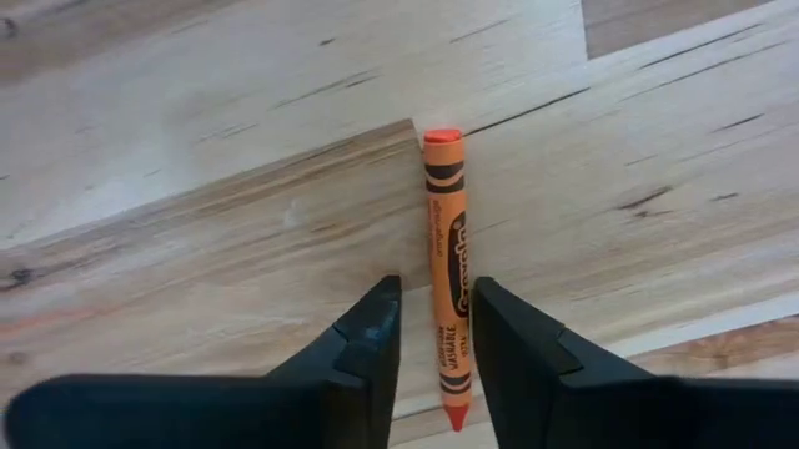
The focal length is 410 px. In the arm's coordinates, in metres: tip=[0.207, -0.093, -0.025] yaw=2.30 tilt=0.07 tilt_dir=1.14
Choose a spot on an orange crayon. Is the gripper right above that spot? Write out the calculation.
Orange crayon: pixel (446, 281)
Spot straight below the gripper: (439, 298)
Offset right in the image ~ -0.001 m
Offset up in the image ~ 0.013 m
Image right, in the arm's axes = (cos(yaw), sin(yaw)) = (cos(2.30), sin(2.30)) = (-0.666, 0.746)
Image up, in the arm's axes = (-sin(yaw), cos(yaw)) = (-0.746, -0.666)
Move = offset right * image right + offset up * image up = -0.001 * (-0.666, 0.746) + 0.013 * (-0.746, -0.666) = (-0.009, -0.009) m
Goal = tip + move = (0.207, -0.093) + (-0.009, -0.009) = (0.198, -0.102) m
Distance to move = sqrt((-0.009)**2 + (-0.009)**2) = 0.013 m
Lined up (within 0.02 m)? 0.013 < 0.02, so yes
